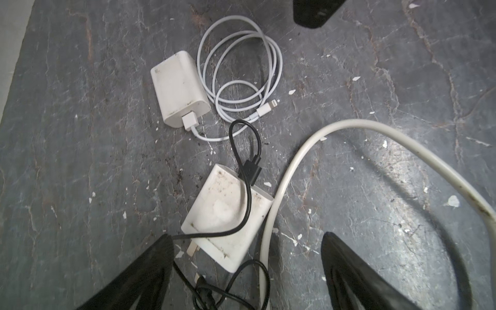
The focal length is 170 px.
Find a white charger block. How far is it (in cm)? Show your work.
Pixel: (181, 95)
Endpoints: (167, 59), (187, 113)
Apparent span = √((187 − 167)² + (113 − 59)²) = 58 px
Real span ≈ 6.0 cm
Distance from the camera = focal length × real span ÷ apparent span = 170 × 6.0 ÷ 58 = 17.6 cm
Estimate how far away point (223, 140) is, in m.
0.17
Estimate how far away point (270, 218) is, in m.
0.15
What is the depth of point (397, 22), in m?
0.16
